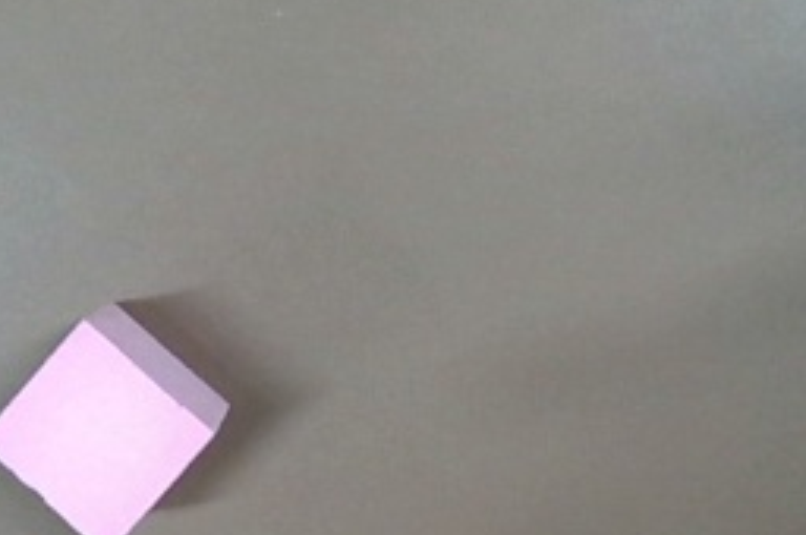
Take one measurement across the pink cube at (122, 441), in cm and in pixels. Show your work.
Real size ≈ 6.3 cm
Edges: (38, 366), (172, 485)
Apparent size = sqrt((172 - 38)^2 + (485 - 366)^2) = 179 px
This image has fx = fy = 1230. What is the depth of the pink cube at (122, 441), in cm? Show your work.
Depth = focal length * real size / apparent size = 1230 * 6.3 / 179 = 43.3 cm
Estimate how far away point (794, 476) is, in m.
0.505
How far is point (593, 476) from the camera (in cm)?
50.2
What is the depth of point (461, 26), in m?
0.482
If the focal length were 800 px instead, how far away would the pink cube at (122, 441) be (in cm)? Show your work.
Depth = focal length * real size / apparent size = 800 * 6.3 / 179 = 28.2 cm
